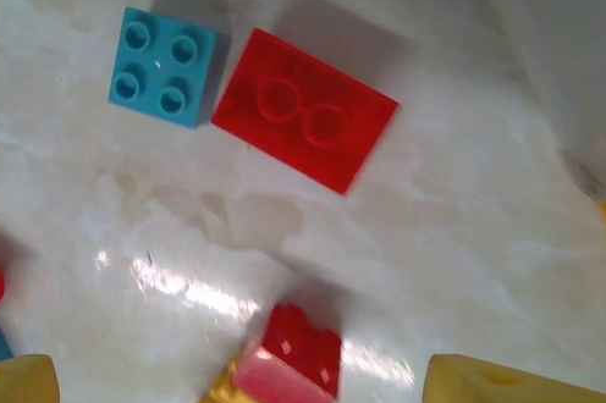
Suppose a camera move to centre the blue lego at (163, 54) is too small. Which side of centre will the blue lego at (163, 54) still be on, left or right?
left
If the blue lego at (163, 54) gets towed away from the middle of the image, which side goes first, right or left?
left
